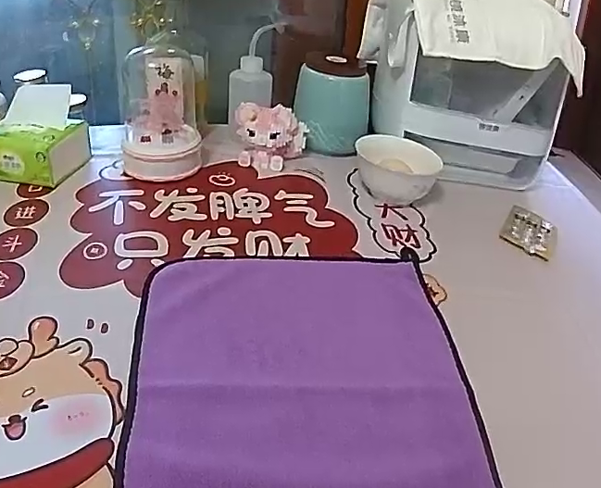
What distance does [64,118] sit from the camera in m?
0.688

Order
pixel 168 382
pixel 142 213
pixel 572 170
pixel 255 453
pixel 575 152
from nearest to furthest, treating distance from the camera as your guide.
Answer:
pixel 255 453
pixel 168 382
pixel 142 213
pixel 572 170
pixel 575 152

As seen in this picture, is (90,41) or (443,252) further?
(90,41)

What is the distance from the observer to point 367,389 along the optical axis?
0.461 meters

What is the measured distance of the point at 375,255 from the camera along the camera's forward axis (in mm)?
637

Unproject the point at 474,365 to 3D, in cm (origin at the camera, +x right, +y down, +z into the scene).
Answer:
(16.6, 10.5, 51.3)

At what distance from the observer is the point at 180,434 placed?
39.4 centimetres

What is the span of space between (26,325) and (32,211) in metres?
0.213

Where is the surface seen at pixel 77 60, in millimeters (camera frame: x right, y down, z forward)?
(-335, -313, 840)

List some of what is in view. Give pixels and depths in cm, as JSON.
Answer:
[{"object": "purple towel", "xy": [301, 402], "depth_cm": 43.8}, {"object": "covered appliance", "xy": [472, 68], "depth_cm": 73.1}, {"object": "blister pack", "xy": [528, 232], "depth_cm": 73.8}]

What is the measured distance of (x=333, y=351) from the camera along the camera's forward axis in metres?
0.493

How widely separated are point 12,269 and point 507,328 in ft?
1.704

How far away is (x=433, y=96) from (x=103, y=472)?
62.1 cm

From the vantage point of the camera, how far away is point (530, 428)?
1.507 feet

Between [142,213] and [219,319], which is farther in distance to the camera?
[142,213]

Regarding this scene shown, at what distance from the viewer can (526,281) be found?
647 millimetres

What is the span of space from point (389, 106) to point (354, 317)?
1.244ft

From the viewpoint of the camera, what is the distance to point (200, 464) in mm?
374
